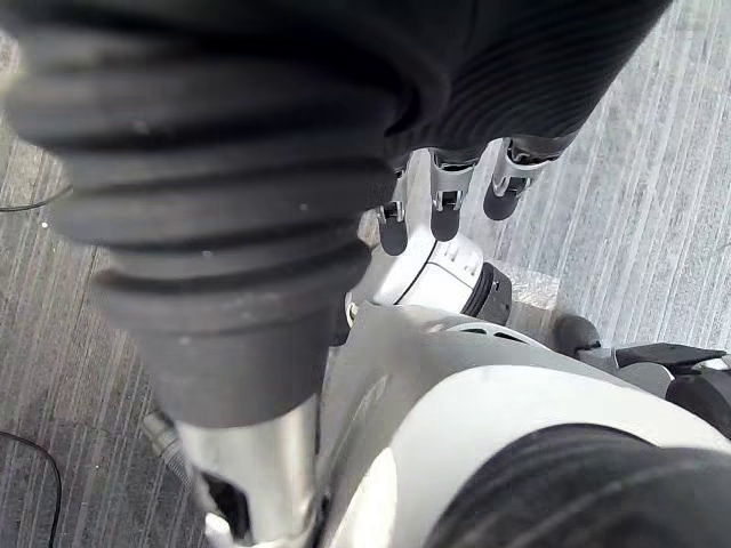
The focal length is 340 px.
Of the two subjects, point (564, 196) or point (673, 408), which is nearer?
point (673, 408)

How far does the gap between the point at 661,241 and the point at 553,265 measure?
0.186 m

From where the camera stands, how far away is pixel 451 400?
7.9 cm

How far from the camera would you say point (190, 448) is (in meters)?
0.061

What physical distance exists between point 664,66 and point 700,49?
0.075 m

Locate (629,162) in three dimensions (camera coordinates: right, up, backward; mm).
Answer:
(443, 203, -562)

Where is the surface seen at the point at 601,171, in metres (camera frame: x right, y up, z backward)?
(0.395, 0.187, -0.561)

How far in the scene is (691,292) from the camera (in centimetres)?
57.9

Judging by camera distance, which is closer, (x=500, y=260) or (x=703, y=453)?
(x=703, y=453)

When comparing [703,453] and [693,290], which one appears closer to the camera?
[703,453]

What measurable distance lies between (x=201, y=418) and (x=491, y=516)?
0.175ft

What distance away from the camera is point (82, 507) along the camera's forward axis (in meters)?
0.547

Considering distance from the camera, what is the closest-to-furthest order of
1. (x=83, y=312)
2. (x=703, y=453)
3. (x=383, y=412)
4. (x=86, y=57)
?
(x=86, y=57)
(x=703, y=453)
(x=383, y=412)
(x=83, y=312)

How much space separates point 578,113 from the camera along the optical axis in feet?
0.290

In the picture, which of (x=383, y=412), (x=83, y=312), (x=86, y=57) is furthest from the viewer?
(x=83, y=312)

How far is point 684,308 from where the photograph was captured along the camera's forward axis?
0.580m

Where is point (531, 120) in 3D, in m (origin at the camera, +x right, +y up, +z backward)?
(0.045, 0.043, -0.089)

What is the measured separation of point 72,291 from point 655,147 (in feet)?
3.145

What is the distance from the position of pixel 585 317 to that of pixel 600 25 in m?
0.622

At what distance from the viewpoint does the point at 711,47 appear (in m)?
0.553

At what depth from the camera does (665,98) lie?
1.828 ft

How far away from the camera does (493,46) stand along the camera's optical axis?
63 mm

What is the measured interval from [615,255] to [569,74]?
0.626 m
